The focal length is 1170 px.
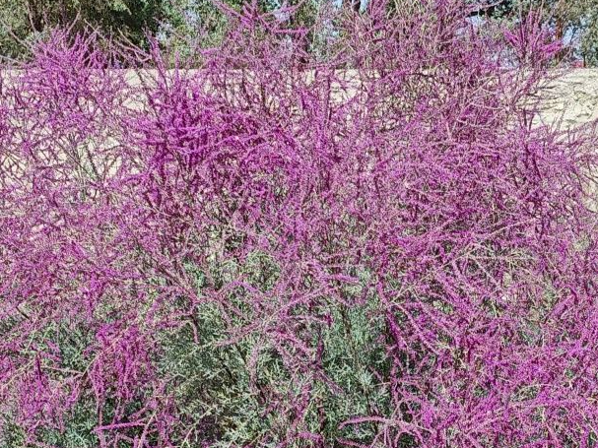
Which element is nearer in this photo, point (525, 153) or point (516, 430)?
point (516, 430)

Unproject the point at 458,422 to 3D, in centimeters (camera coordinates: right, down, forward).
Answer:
(28, 35, 203)

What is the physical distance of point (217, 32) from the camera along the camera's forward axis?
3053 millimetres

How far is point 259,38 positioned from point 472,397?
1.08 meters

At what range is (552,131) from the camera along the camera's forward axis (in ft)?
9.50

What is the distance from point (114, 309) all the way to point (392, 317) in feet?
1.91

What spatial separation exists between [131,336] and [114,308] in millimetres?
181

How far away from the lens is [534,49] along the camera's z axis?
9.70ft

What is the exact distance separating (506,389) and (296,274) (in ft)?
1.48

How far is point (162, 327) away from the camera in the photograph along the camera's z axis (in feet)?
7.71

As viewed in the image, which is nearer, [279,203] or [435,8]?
[279,203]

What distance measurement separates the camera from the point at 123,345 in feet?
7.51

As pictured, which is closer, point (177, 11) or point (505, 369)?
point (505, 369)

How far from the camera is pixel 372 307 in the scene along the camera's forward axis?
2.26 m

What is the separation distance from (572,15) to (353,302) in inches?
699

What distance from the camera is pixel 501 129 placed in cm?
272

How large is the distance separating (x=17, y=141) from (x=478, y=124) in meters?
1.16

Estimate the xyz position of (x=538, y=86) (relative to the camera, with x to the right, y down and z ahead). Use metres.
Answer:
(0.62, -0.36, 3.01)

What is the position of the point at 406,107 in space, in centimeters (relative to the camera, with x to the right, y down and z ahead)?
(25, -27, 275)

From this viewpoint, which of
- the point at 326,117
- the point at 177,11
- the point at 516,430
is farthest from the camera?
the point at 177,11

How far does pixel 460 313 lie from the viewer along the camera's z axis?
87.3 inches

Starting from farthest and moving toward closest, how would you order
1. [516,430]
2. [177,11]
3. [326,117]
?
[177,11]
[326,117]
[516,430]

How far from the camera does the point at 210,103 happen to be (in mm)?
2494
